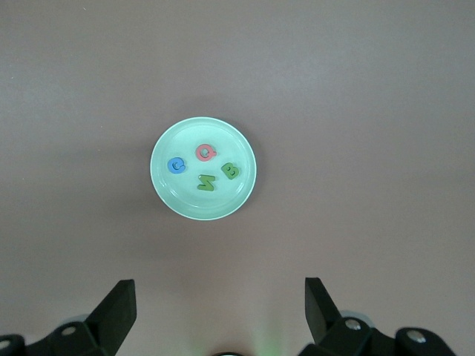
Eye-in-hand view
1. Looking at the green plate located at x=203, y=168, how wide is it, in millimetres? Number only.
196
2. Please tell me the depth of the green plate located at x=203, y=168 as seen from the camera. Use millimetres. Number only.
555
